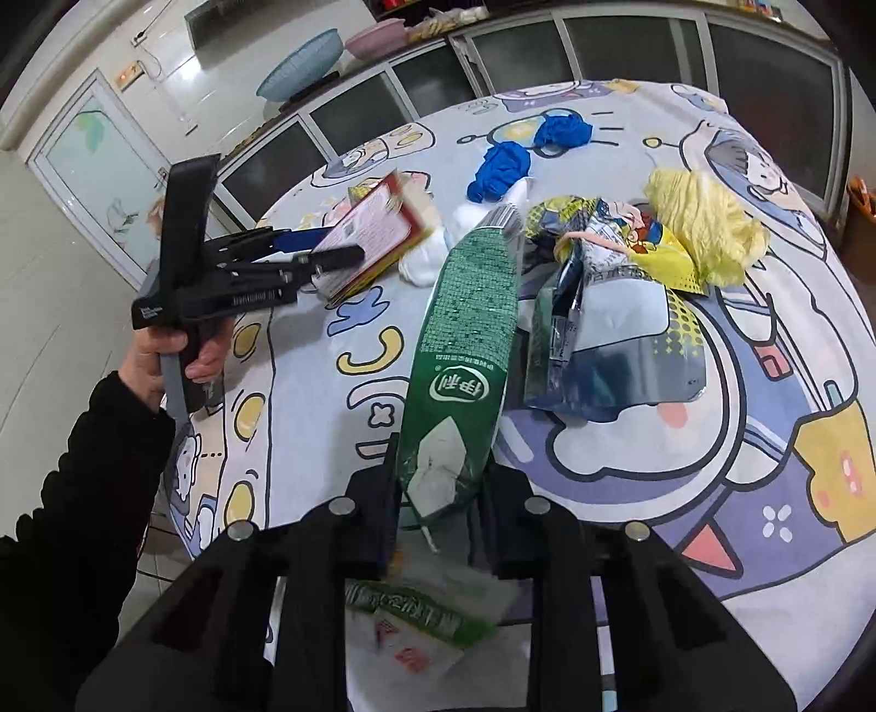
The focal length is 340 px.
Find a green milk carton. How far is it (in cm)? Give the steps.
Location: (466, 340)
Edge pixels: (411, 366), (505, 384)
Apparent span = √((505 - 411)² + (384 - 366)²) = 96 px
Actual span ≈ 3.2 cm
Depth = focal length · actual span / apparent span = 340 · 3.2 / 96 = 11.3 cm
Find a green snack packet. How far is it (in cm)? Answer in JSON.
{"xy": [416, 614], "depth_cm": 11.0}
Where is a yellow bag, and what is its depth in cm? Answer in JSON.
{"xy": [707, 225], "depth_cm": 14.2}
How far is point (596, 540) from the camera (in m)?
0.069
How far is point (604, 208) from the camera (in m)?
0.155
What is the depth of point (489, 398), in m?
0.105
